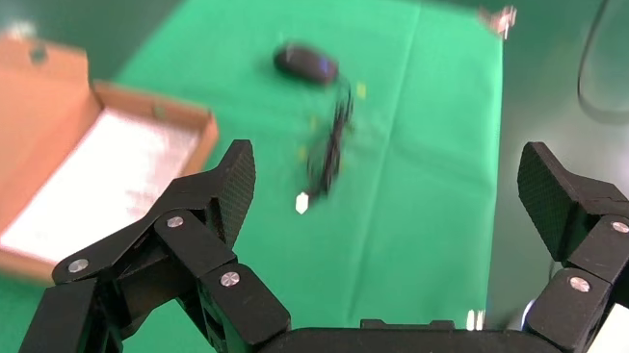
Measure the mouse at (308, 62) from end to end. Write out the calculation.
True size ≈ 9.6 cm
Endpoints: (276, 52), (337, 72)
Size in pixels = sqrt((337 - 276)^2 + (72 - 52)^2) = 64 px
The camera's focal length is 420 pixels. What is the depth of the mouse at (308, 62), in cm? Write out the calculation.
Depth = focal length * true size / size in pixels = 420 * 9.6 / 64 = 63.0 cm
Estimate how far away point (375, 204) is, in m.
0.519
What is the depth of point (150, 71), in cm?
61.6
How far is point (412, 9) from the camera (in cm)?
76.2
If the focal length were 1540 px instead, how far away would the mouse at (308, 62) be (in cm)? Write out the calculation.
Depth = focal length * true size / size in pixels = 1540 * 9.6 / 64 = 231.0 cm
